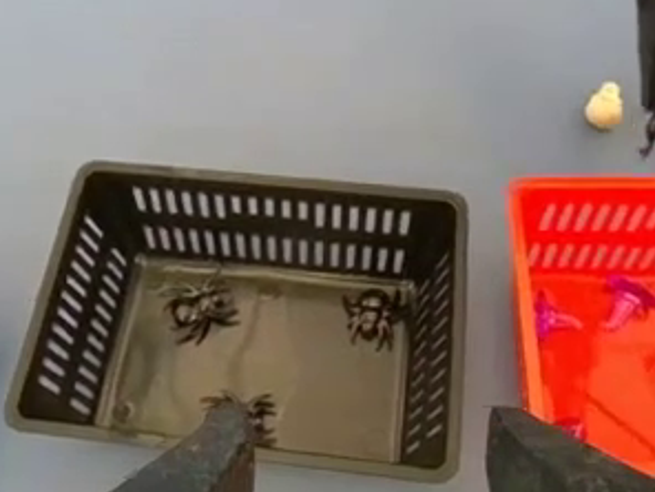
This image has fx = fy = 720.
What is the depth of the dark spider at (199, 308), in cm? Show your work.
Physical size ≈ 2.7 cm
Edges: (172, 319), (230, 298)
Size in the image = √((230 - 172)² + (319 - 298)²) = 62 px
Distance = focal length · physical size / size in the image = 720 · 2.7 / 62 = 31.4 cm
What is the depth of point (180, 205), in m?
0.297
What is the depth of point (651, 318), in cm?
30.6
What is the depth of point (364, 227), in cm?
29.2
